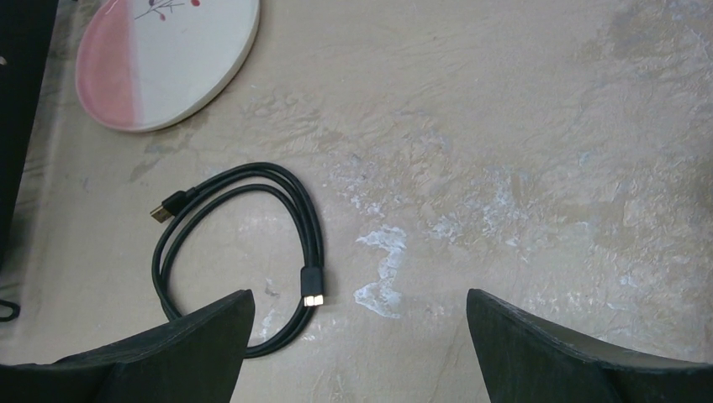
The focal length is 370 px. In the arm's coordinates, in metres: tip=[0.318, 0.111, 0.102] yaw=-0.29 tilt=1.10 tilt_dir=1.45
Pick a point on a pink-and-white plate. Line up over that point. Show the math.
Pink-and-white plate: at (163, 59)
Going straight down, the gripper lands at: (402, 309)
Offset right in the image: about -0.217 m
Offset up in the image: about 0.235 m
Image right, in the arm's axes = (cos(yaw), sin(yaw)) = (cos(-0.29), sin(-0.29)) = (0.958, -0.286)
Image up, in the arm's axes = (-sin(yaw), cos(yaw)) = (0.286, 0.958)
Move = offset right * image right + offset up * image up = -0.217 * (0.958, -0.286) + 0.235 * (0.286, 0.958) = (-0.141, 0.287) m
Goal = tip + move = (0.318, 0.111) + (-0.141, 0.287) = (0.177, 0.398) m
Distance to move = sqrt((-0.141)^2 + 0.287^2) = 0.320 m
Already lined up (within 0.02 m)? 0.320 >= 0.02, so no
